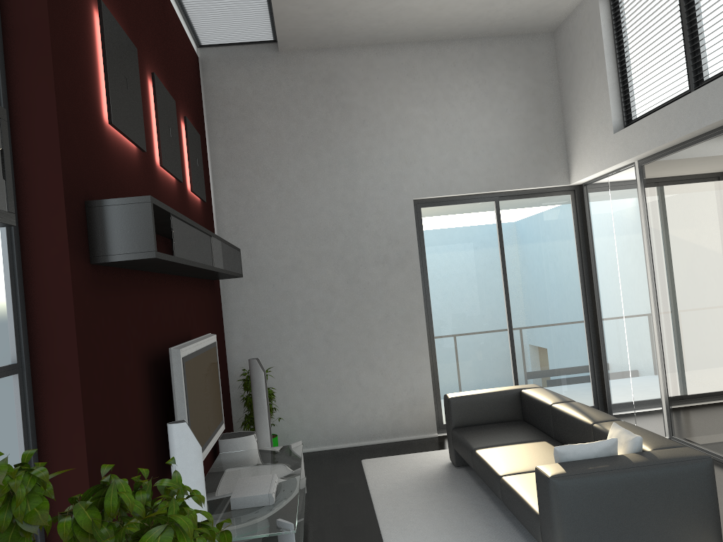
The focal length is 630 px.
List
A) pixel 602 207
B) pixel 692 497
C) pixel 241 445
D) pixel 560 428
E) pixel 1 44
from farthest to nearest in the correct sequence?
pixel 602 207 > pixel 241 445 > pixel 560 428 > pixel 692 497 > pixel 1 44

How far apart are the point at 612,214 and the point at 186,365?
4814 millimetres

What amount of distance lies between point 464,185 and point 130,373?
4.76m

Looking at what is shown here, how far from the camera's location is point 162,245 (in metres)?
4.44

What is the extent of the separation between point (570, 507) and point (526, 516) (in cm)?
49

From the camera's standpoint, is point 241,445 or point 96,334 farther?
point 241,445

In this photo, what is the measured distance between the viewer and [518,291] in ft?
24.0

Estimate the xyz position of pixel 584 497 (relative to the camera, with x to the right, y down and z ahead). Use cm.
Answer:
(116, 118, 326)

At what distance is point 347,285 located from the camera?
277 inches

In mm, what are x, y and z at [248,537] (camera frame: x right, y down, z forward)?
(-627, 1483, 3484)

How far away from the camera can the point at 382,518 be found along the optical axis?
4695 millimetres

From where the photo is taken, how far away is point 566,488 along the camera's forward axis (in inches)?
128

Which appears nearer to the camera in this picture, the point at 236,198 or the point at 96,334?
the point at 96,334

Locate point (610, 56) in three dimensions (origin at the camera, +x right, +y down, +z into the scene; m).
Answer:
(2.46, -2.12, 6.18)

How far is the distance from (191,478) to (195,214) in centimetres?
324

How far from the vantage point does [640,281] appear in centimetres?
623

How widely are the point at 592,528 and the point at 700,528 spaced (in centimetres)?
59

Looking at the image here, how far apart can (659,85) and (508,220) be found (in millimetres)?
2302

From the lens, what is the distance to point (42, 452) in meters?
2.67

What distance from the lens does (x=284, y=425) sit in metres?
6.94

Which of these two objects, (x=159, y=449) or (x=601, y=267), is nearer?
(x=159, y=449)

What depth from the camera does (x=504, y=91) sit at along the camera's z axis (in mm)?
7257

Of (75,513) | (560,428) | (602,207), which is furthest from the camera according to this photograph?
(602,207)
